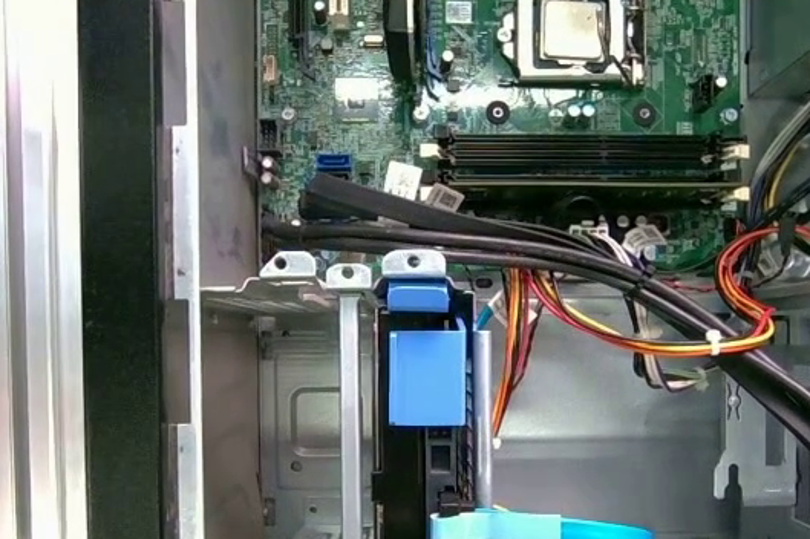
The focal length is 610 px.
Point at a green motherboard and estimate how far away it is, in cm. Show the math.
Pixel: (311, 89)
Opposite edges: (259, 100), (740, 100)
Apparent span = 740 − 259 = 481 px
Actual span ≈ 24.4 cm
Depth = focal length × actual span / apparent span = 610 × 24.4 / 481 = 30.9 cm
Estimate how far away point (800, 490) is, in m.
0.313
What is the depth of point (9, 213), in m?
0.317
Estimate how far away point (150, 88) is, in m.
0.146
